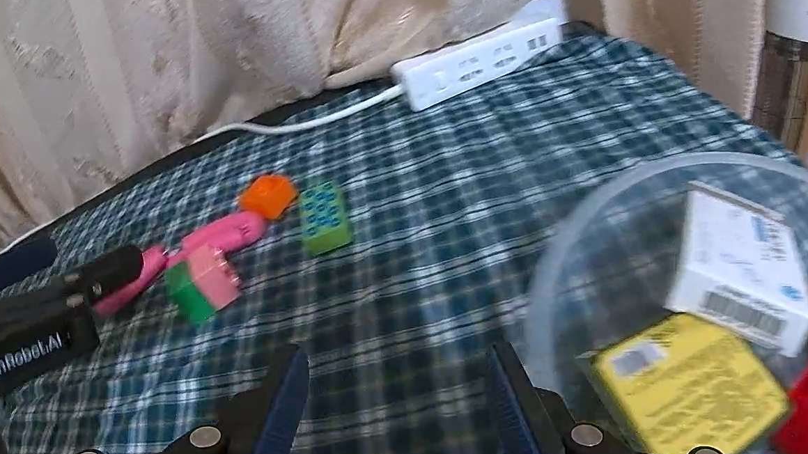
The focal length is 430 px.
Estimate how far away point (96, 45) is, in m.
0.386
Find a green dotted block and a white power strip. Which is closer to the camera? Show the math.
Green dotted block: pixel (320, 202), depth ~ 30.1 cm
White power strip: pixel (437, 76), depth ~ 37.7 cm
Depths: 30.1 < 37.7
Answer: green dotted block
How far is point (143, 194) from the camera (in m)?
0.456
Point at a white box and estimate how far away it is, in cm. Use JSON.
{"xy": [738, 274], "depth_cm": 12.6}
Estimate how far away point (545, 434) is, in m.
0.076
